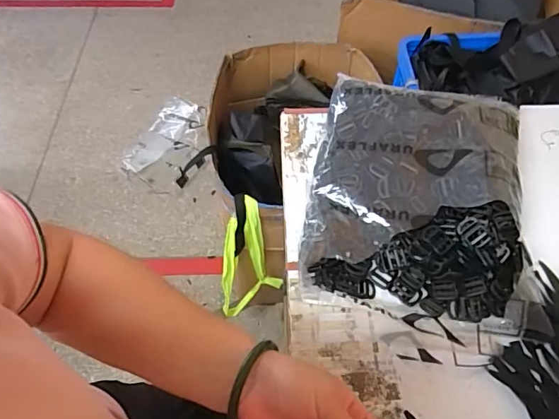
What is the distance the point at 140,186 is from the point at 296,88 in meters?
0.633

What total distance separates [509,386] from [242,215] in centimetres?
57.0

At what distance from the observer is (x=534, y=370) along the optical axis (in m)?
0.469

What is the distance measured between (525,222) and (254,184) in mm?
693

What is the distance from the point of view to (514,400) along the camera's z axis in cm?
45.3

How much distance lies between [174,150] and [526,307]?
4.128ft

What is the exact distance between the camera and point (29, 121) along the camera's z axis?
5.335ft

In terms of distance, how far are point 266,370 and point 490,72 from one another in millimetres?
910

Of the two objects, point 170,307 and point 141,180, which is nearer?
point 170,307

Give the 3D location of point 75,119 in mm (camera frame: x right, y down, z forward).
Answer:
(-742, -330, 1652)

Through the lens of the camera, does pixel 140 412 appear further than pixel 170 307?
Yes

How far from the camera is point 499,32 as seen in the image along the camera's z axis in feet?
3.354

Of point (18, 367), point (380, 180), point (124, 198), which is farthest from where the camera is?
point (124, 198)

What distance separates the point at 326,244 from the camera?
1.745 ft

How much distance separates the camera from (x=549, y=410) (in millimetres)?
441

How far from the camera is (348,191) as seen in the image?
0.568 m

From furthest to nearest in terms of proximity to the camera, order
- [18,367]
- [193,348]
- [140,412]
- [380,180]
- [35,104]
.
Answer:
[35,104] → [380,180] → [140,412] → [193,348] → [18,367]

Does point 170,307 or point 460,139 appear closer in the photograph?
point 170,307

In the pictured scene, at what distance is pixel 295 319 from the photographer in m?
0.507

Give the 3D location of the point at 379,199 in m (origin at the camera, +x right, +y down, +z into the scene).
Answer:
(0.124, -0.012, 0.559)

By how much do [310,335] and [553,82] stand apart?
0.788 m

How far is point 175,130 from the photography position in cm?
156.2

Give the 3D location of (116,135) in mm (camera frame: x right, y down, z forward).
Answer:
(-578, -263, 1605)
